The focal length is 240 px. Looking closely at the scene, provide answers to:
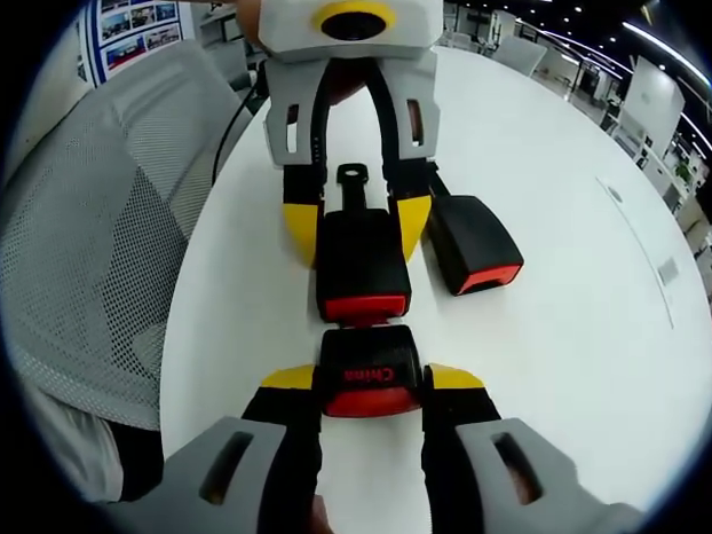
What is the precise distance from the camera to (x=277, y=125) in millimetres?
109

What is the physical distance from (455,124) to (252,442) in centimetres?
39.5

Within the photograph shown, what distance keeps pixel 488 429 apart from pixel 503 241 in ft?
0.413

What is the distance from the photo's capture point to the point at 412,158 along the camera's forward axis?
0.125 meters

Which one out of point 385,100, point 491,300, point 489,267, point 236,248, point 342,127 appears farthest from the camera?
point 342,127

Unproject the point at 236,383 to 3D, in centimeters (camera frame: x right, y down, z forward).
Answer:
(-7.5, 7.2, 12.6)

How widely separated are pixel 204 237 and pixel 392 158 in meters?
0.176

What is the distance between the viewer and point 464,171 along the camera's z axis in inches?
9.22

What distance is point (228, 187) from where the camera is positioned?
0.757ft

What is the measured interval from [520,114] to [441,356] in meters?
0.511

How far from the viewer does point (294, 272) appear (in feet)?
0.562

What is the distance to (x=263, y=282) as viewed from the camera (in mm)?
167

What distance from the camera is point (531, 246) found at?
0.603 ft

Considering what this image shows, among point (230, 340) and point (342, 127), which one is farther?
point (342, 127)

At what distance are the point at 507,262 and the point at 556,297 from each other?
0.083 meters

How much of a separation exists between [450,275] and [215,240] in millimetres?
193

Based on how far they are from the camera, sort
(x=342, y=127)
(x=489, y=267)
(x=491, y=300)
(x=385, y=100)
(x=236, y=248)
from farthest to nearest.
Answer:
(x=342, y=127) → (x=236, y=248) → (x=491, y=300) → (x=489, y=267) → (x=385, y=100)

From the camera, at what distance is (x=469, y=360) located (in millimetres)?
134

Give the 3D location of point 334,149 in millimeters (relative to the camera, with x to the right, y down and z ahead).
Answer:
(-25, -135, 257)

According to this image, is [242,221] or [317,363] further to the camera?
[242,221]

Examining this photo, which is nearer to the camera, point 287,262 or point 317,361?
point 317,361

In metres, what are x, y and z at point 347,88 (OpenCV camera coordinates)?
(-0.006, -0.110, 0.122)

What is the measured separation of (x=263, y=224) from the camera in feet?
0.650
